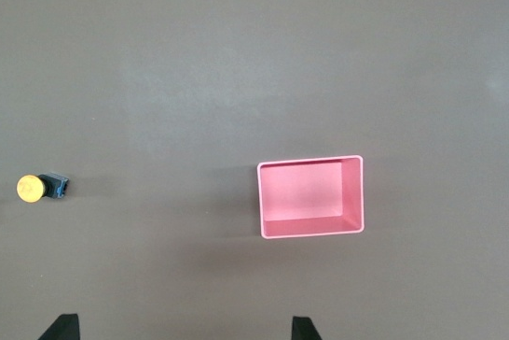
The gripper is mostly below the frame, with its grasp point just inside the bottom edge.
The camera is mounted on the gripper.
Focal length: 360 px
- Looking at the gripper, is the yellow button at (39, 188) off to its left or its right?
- Left.
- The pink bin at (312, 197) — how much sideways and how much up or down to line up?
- Right by 17.2 cm and up by 0.7 cm.
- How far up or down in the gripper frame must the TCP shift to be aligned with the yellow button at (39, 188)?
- Up by 2.8 cm.
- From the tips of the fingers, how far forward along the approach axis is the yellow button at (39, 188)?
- About 34.7 cm.
